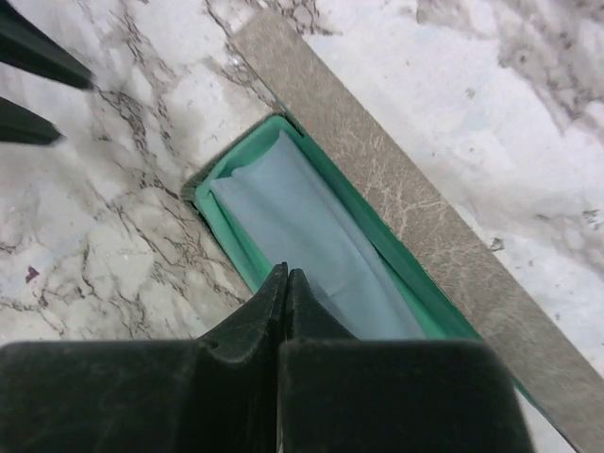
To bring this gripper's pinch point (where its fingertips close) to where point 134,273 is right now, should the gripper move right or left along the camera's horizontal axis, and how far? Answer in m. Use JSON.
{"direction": "left", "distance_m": 0.085}

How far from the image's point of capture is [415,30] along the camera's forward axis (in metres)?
0.185

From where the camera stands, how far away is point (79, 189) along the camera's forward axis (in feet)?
0.665

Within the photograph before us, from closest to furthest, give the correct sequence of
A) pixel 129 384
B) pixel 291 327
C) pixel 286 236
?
pixel 129 384 < pixel 291 327 < pixel 286 236

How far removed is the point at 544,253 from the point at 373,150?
12.3 cm

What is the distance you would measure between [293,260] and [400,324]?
0.057 meters

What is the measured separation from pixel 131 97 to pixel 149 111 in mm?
14

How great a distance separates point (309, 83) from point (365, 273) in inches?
3.70

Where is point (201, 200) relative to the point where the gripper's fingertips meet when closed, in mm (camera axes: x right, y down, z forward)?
(-45, -34, 33)

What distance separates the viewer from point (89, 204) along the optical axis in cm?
20.2

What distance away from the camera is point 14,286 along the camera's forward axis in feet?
0.671

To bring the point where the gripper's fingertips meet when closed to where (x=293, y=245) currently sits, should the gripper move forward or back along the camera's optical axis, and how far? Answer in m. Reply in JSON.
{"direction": "forward", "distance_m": 0.024}

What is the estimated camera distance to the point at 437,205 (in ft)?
0.319

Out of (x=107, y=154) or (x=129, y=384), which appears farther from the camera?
(x=107, y=154)

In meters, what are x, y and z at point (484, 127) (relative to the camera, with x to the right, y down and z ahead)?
(0.087, -0.049, 0.178)

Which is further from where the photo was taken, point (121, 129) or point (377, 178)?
point (121, 129)

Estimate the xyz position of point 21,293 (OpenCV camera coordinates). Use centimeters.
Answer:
(-15.8, 3.6, 20.4)

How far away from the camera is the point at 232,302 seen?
18.9cm

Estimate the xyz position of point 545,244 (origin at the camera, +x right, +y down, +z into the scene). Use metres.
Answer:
(0.113, 0.007, 0.172)

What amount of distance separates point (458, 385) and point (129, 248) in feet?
0.650

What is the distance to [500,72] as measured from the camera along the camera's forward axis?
179 millimetres

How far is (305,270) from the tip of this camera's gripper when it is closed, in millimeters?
23

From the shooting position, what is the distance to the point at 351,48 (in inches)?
7.42

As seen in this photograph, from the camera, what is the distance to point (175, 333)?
7.55 inches

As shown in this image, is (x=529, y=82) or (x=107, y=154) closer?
(x=529, y=82)

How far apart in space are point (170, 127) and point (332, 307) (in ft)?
0.417

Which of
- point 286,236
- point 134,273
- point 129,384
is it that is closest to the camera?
point 129,384
